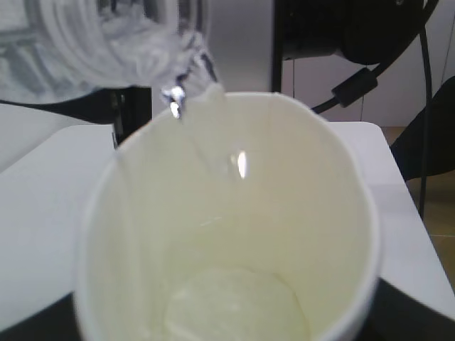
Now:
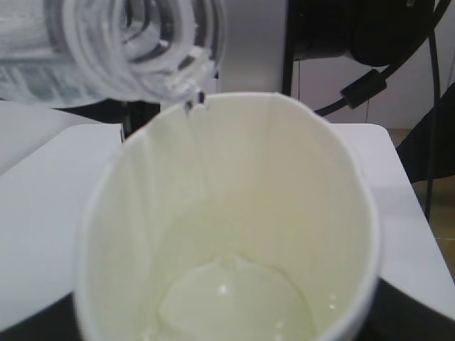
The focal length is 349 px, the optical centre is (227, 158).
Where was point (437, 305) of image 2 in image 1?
[433, 303]
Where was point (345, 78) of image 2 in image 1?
[339, 76]
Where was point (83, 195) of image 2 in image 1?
[78, 196]
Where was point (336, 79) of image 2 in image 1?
[330, 77]
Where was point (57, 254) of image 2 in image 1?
[53, 256]
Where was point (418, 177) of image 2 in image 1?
[411, 175]
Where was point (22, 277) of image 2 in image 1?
[17, 280]
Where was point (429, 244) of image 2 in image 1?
[424, 241]
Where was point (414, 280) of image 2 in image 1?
[409, 278]
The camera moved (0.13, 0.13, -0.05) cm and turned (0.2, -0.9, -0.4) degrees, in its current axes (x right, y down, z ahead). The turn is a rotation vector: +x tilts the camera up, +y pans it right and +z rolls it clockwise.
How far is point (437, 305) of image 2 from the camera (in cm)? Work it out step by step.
In image 1: (433, 303)
Lens distortion: small
With the camera's turn undone = (433, 303) rotated by (-0.2, 0.9, 0.4) degrees = (440, 307)
Disparity in x = 440 - 437 = 3 px, too small to triangulate
Depth by eye ≈ 29.0 cm
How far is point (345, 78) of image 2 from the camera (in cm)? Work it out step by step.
In image 1: (339, 76)
Lens distortion: small
With the camera's turn undone = (339, 76) rotated by (-0.2, 0.9, 0.4) degrees = (346, 78)
Disparity in x = 346 - 345 = 1 px, too small to triangulate
Depth by eye ≈ 183.5 cm
